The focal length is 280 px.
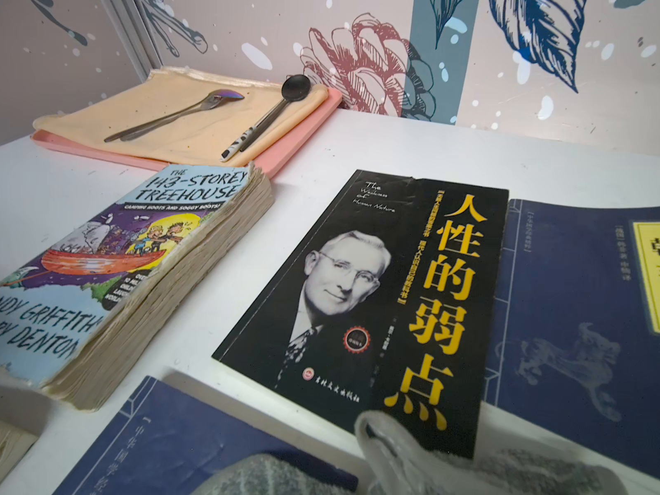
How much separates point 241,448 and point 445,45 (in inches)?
14.96

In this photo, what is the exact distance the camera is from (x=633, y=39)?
0.754ft

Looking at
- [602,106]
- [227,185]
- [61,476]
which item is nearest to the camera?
[61,476]

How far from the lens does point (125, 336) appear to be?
140 mm

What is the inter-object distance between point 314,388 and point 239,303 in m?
0.069

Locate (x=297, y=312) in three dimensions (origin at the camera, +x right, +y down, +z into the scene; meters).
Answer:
(-0.017, 0.033, 0.150)

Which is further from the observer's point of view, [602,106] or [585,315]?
[602,106]

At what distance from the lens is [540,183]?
0.751ft

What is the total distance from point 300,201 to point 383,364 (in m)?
0.147

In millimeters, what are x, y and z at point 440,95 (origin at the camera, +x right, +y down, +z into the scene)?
(137, -174, 334)

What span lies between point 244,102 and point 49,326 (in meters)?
0.348

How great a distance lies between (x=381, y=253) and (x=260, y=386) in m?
0.096

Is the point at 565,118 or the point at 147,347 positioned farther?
the point at 565,118

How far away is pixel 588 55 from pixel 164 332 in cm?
41.2

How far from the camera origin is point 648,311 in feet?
0.396

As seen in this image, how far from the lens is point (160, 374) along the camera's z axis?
0.472ft

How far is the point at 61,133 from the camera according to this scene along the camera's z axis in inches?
14.94

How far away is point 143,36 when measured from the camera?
1.722 feet

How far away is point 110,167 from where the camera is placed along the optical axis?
0.323 m

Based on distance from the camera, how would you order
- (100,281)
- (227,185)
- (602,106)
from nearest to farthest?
(100,281) < (227,185) < (602,106)

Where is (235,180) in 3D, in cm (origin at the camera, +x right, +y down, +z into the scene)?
(-6.8, -4.5, 20.9)

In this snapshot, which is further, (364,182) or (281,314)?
(364,182)

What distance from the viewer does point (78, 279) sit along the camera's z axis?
157mm
